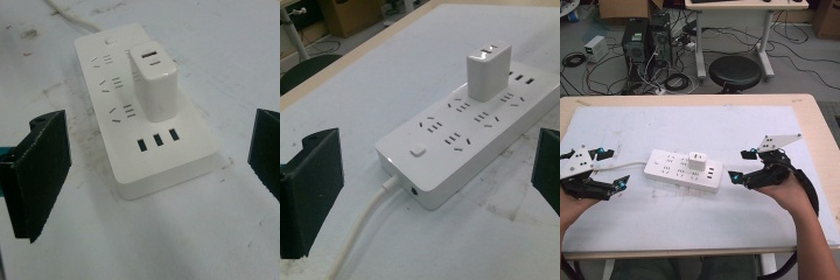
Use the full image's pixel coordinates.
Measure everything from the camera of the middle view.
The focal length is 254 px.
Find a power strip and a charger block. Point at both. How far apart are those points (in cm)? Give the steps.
Power strip: at (471, 137), depth ≈ 24.2 cm
Charger block: at (488, 70), depth ≈ 25.3 cm
Difference across the image ≈ 7.0 cm
Depth difference = 25.3 - 24.2 = 1.1 cm
Straight-line distance = √(difference across the image² + depth difference²) = √(7.0² + 1.1²) = 7.1 cm
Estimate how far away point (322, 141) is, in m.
0.090
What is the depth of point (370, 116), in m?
0.344
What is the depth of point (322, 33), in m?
2.728
